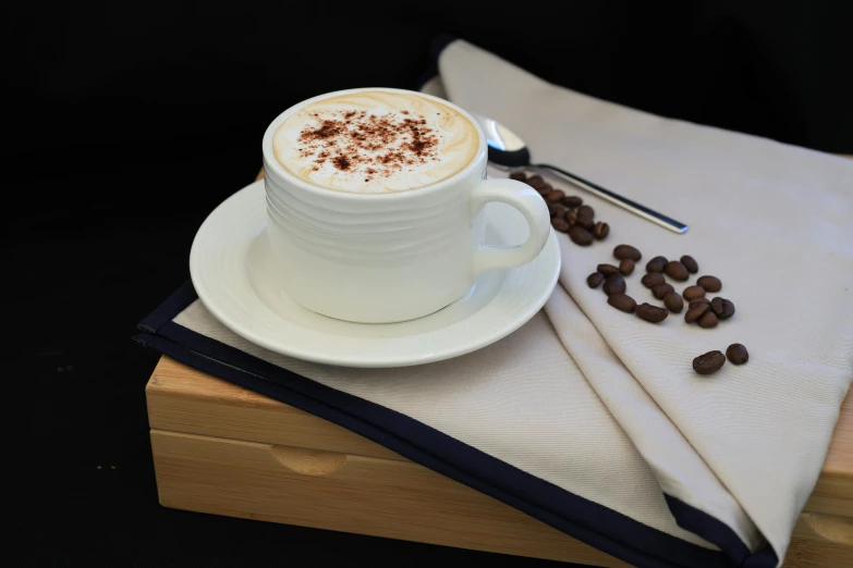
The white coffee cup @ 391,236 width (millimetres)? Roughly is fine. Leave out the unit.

90

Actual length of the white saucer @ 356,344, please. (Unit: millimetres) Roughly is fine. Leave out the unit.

139

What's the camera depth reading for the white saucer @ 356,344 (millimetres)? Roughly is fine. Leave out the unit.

555

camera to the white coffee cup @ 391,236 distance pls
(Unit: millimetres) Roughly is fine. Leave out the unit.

547

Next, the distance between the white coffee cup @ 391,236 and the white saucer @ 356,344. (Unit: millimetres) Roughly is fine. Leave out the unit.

44

